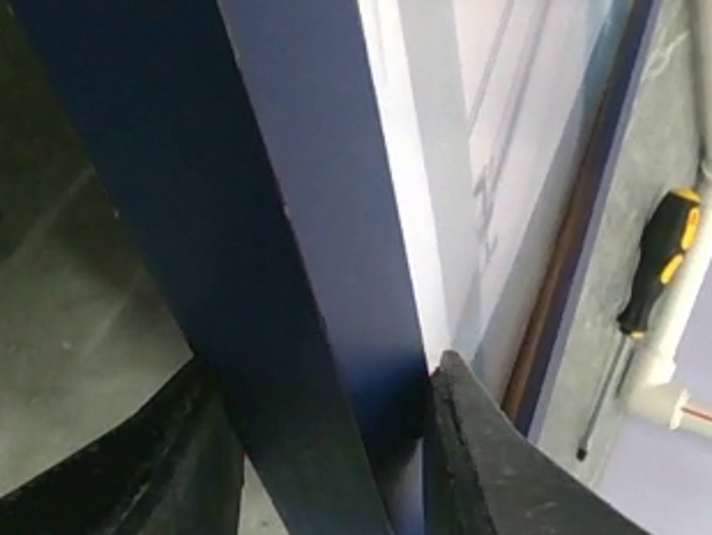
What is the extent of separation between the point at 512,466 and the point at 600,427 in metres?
0.682

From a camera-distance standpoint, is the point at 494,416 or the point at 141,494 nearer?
the point at 141,494

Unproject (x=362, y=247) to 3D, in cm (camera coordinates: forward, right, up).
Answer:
(11.2, 0.1, 0.2)

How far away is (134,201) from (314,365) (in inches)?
1.14

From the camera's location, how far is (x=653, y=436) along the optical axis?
2.950 ft

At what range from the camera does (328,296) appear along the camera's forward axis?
107 mm

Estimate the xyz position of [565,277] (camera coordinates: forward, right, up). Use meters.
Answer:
(0.306, 0.065, -0.003)

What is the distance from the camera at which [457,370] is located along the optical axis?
130 mm

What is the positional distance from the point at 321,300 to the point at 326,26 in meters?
0.029

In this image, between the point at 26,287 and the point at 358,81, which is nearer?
the point at 358,81

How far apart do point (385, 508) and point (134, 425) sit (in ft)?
0.146

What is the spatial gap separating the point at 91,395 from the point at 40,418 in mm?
13

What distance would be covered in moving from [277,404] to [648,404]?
678 mm

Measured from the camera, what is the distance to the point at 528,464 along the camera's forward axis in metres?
0.098

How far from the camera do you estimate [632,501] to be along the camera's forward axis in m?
0.891

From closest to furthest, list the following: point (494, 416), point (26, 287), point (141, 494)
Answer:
point (141, 494)
point (494, 416)
point (26, 287)

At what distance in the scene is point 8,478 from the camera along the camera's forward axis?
0.183m

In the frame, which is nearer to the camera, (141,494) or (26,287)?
(141,494)

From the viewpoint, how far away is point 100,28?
8.4 cm

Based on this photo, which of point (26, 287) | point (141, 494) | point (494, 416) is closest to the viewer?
point (141, 494)

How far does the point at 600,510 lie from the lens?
86 millimetres

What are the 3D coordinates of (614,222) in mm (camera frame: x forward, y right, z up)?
(567, 148, 26)

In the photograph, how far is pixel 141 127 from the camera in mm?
93
